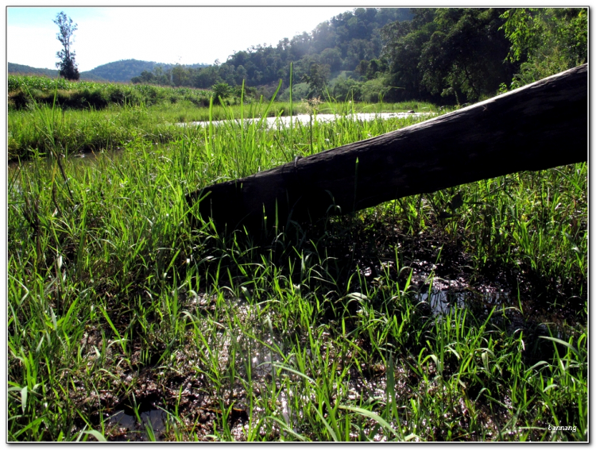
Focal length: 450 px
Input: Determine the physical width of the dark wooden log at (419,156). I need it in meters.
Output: Something like 0.30 metres.
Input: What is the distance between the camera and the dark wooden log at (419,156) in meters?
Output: 2.05 metres, roughly.
